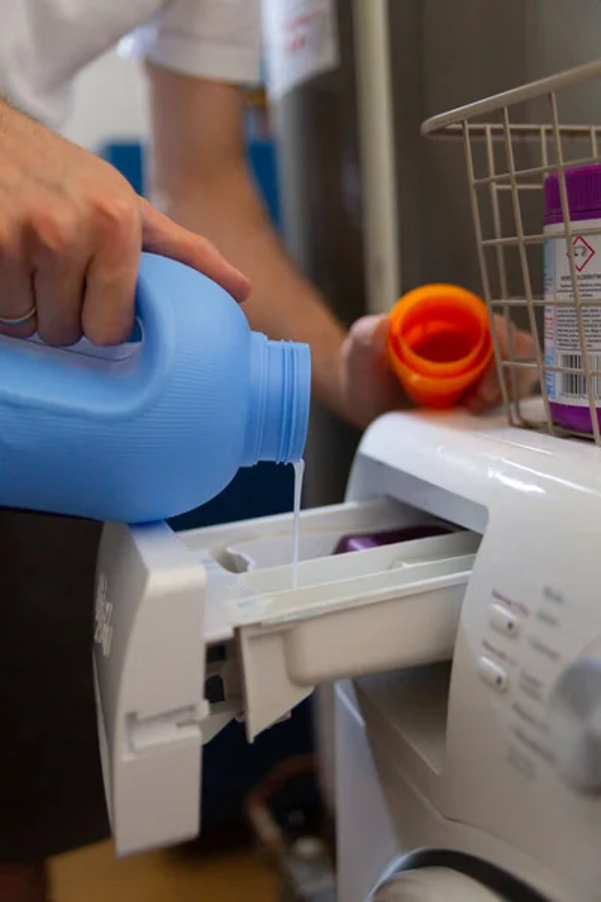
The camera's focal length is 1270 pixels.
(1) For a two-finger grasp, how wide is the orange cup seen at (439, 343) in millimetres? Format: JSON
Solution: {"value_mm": 69}
